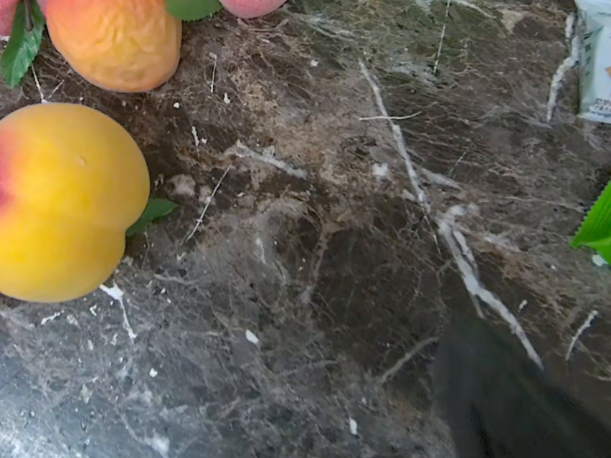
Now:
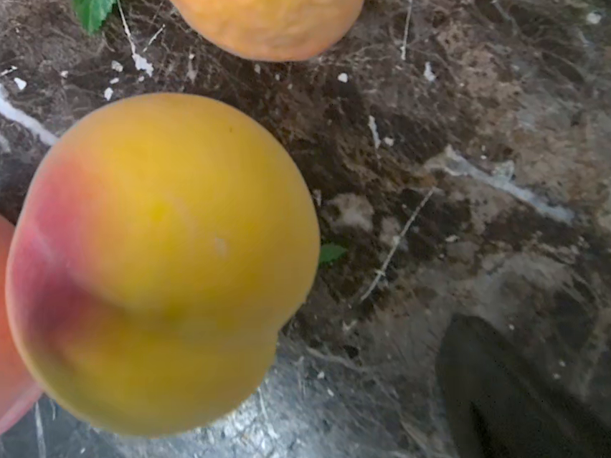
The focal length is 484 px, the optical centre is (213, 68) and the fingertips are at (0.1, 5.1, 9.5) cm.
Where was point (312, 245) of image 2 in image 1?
[142, 182]
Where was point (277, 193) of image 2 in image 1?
[117, 146]
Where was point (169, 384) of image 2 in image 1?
[62, 251]
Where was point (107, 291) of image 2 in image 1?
[22, 192]
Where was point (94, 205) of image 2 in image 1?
[14, 146]
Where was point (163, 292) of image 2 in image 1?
[57, 191]
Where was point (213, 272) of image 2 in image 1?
[86, 181]
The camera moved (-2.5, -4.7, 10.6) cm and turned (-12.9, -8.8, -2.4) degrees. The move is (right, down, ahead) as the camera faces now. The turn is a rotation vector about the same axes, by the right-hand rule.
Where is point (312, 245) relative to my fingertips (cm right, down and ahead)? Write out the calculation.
In image 1: (142, 182)
Lens distortion: small
With the camera's turn undone = (142, 182) rotated by (12.9, 8.8, 2.4) degrees = (216, 69)
Parallax in y = 69 - 245 = -176 px
Pixels from centre = 69 - 68 = 1 px
Depth = (focal length · move down - pixels from centre · move ahead) / parallax = (484 · (-4.7) - 1 · 10.6) / (-176) = (-2274.8 - 10.6) / (-176) = -2285.4 / (-176) = 13.0 cm
Right of the camera ≈ 2.7 cm
Down from the camera ≈ 4.5 cm
Offset = (right, down, depth) - fingertips = (2.7, 4.5, 13.0) - (0.1, 5.1, 9.5) = (2.6, -0.6, 3.5) cm
Between the fingers? no
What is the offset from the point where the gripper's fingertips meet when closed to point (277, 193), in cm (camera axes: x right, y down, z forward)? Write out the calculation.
In image 1: (117, 146)
Lens distortion: small
With the camera's turn undone = (117, 146) rotated by (12.9, 8.8, 2.4) degrees = (193, 33)
Parallax in y = 33 - 193 = -160 px
Pixels from centre = 33 - 68 = -35 px
Depth = (focal length · move down - pixels from centre · move ahead) / parallax = (484 · (-4.7) - (-35) · 10.6) / (-160) = (-2274.8 - (-371)) / (-160) = -1903.8 / (-160) = 11.9 cm
Right of the camera ≈ 1.6 cm
Down from the camera ≈ 2.9 cm
Offset = (right, down, depth) - fingertips = (1.6, 2.9, 11.9) - (0.1, 5.1, 9.5) = (1.5, -2.2, 2.4) cm
Between the fingers? no
